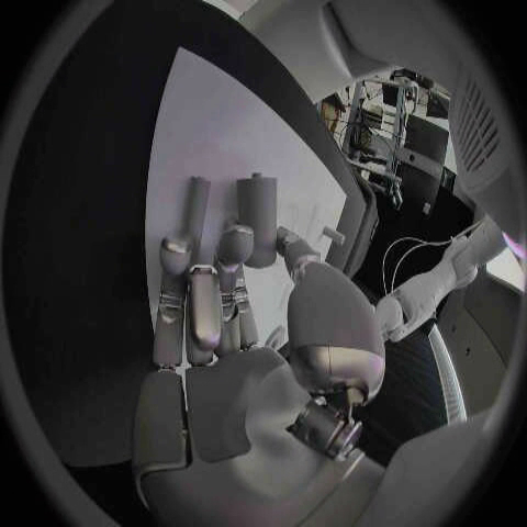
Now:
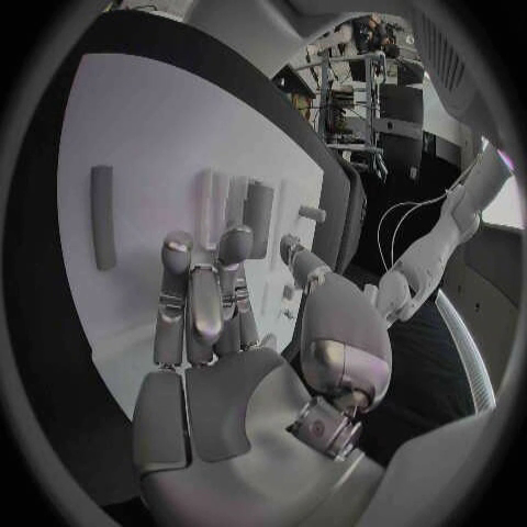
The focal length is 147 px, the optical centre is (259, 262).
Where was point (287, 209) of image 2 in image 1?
[313, 227]
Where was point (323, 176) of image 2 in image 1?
[345, 200]
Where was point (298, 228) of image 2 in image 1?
[317, 246]
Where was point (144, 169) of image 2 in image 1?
[225, 182]
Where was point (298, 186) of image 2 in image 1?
[324, 209]
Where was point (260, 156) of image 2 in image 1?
[303, 184]
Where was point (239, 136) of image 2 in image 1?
[293, 167]
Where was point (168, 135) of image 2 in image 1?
[246, 158]
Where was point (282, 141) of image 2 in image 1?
[320, 172]
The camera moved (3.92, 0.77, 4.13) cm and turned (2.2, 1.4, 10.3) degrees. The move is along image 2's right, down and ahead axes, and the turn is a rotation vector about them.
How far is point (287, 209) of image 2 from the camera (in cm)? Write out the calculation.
Same point in image 1: (313, 227)
Lens distortion: too large to triangulate
Depth ≈ 20.7 cm
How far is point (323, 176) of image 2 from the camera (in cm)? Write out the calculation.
Same point in image 1: (345, 200)
Lens distortion: too large to triangulate
Depth ≈ 29.1 cm
